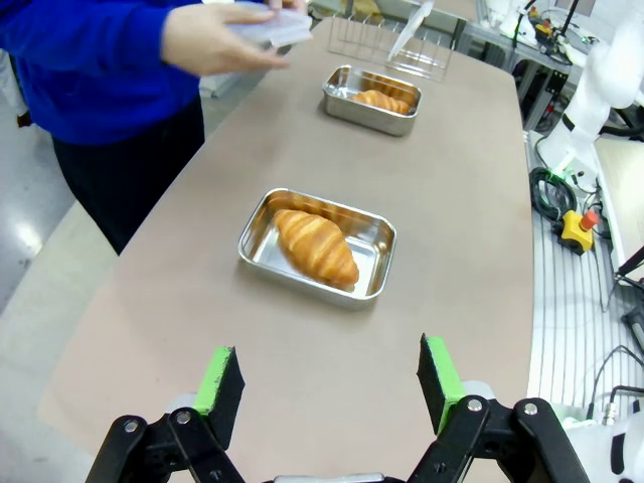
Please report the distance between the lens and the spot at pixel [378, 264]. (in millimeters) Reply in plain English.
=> Relative to the camera, the spot at pixel [378, 264] sits at a depth of 506 millimeters.
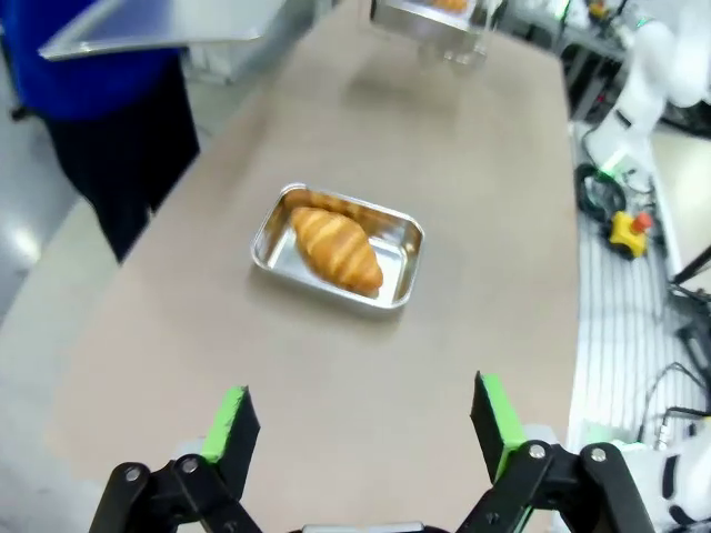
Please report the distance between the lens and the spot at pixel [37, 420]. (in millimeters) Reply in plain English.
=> Relative to the camera, the spot at pixel [37, 420] sits at a depth of 1105 millimeters.
